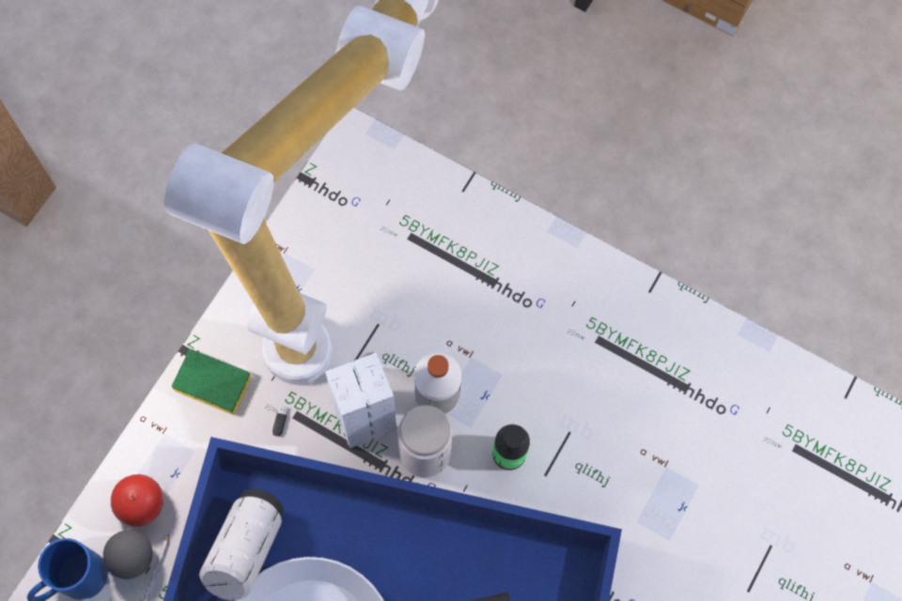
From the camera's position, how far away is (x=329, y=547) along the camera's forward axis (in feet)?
6.452

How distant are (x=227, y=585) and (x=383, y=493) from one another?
0.271 meters

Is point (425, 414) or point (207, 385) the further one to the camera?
point (207, 385)

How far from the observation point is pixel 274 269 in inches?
63.40

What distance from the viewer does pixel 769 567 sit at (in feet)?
6.463

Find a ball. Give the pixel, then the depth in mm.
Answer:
[127, 554], 1894 mm

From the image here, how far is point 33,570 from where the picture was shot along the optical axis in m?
1.952

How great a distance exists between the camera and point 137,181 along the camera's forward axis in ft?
10.393

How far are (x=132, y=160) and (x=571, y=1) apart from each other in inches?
44.67

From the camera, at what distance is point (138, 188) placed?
3.162m

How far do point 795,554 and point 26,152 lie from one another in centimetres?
185.7

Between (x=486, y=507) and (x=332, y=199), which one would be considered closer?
(x=486, y=507)

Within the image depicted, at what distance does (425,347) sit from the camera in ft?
6.795

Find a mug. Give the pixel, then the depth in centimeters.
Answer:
(69, 570), 194.9 centimeters

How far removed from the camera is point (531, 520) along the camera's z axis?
1.932 meters

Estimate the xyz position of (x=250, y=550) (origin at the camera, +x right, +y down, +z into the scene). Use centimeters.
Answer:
(-27.5, 34.3, 185.8)

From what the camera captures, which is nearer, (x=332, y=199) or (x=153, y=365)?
(x=332, y=199)

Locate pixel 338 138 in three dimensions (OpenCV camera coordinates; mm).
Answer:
(-181, -261, 2185)

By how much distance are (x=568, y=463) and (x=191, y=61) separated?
67.01 inches
